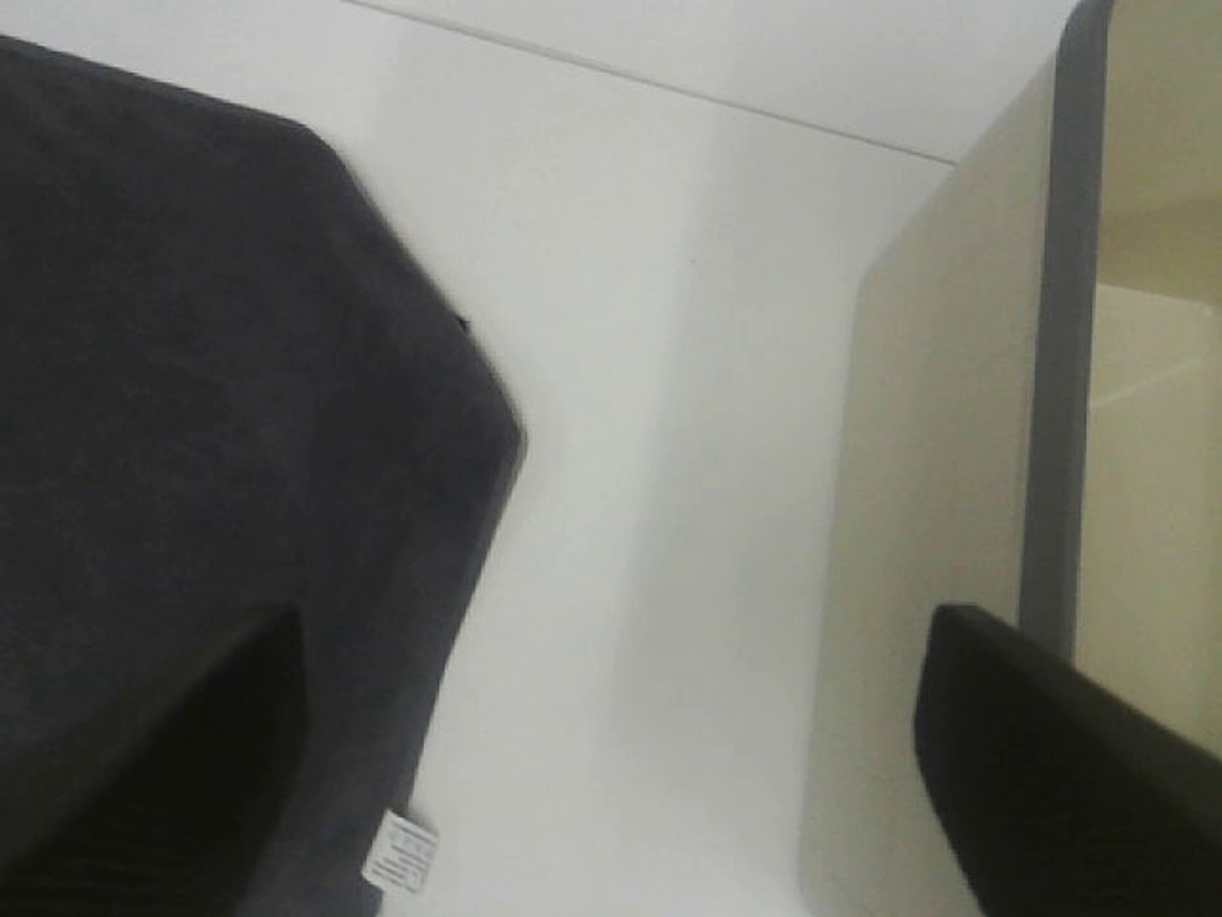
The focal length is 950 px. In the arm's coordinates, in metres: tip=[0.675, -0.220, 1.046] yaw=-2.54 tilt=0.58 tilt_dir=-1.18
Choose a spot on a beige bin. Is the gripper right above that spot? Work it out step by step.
Beige bin: at (955, 535)
Going straight down, the gripper lands at: (504, 634)
Gap right in the picture: about 0.130 m
Gap up in the picture: about 0.031 m
Picture right, in the arm's axes = (cos(yaw), sin(yaw)) = (cos(-2.54), sin(-2.54)) = (-0.824, -0.566)
Picture up, in the arm's axes = (-sin(yaw), cos(yaw)) = (0.566, -0.824)
Move = gap right * picture right + gap up * picture up = 0.130 * (-0.824, -0.566) + 0.031 * (0.566, -0.824) = (-0.090, -0.099) m
New position = tip + move = (0.675, -0.220) + (-0.090, -0.099) = (0.585, -0.319) m
Distance to move = sqrt((-0.090)^2 + (-0.099)^2) = 0.134 m
Lined up (within 0.02 m)? 0.134 >= 0.02, so no
